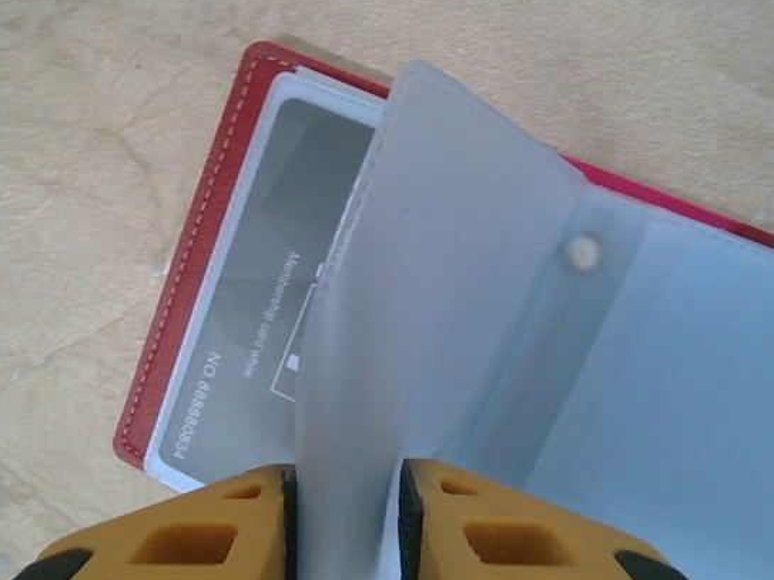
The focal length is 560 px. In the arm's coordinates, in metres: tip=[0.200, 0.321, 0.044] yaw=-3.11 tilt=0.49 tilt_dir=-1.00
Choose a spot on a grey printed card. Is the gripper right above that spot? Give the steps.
Grey printed card: pixel (260, 331)
Going straight down, the gripper lands at: (363, 471)
Offset right in the image ≈ -0.027 m
Offset up in the image ≈ 0.022 m
Image right, in the arm's axes = (cos(yaw), sin(yaw)) = (cos(-3.11), sin(-3.11)) = (-1.000, -0.032)
Image up, in the arm's axes = (-sin(yaw), cos(yaw)) = (0.032, -1.000)
Move = offset right × image right + offset up × image up = -0.027 × (-1.000, -0.032) + 0.022 × (0.032, -1.000) = (0.028, -0.021) m
New position = tip + move = (0.200, 0.321) + (0.028, -0.021) = (0.228, 0.300) m
Length of the move = √(0.028² + (-0.021)²) = 0.035 m
Lined up (within 0.02 m)? 0.035 ≥ 0.02, so no
